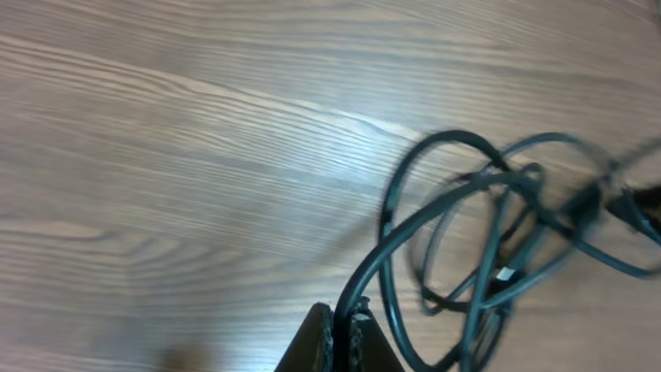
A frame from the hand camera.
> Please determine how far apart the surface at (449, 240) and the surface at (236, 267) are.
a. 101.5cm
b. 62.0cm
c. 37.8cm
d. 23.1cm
d.
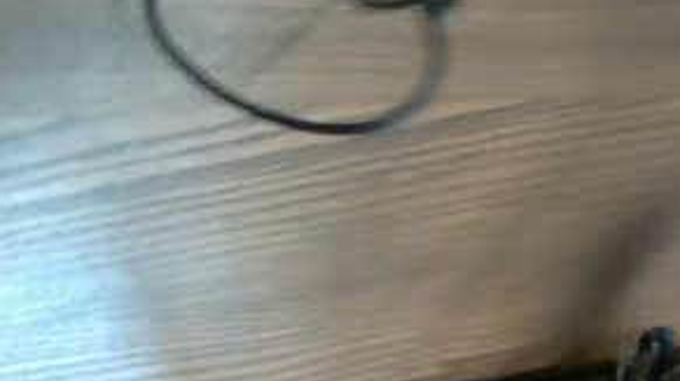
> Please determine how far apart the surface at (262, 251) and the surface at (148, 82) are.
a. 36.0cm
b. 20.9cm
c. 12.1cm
c.
